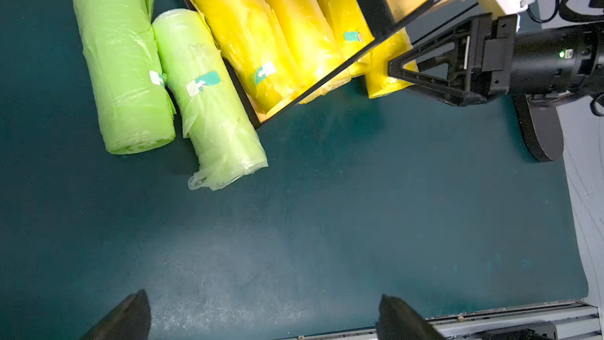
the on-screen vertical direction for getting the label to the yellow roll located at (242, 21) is up
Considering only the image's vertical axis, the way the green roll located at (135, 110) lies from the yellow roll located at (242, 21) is down.
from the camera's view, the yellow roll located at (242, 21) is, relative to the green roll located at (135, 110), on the right.
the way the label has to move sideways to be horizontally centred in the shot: right.
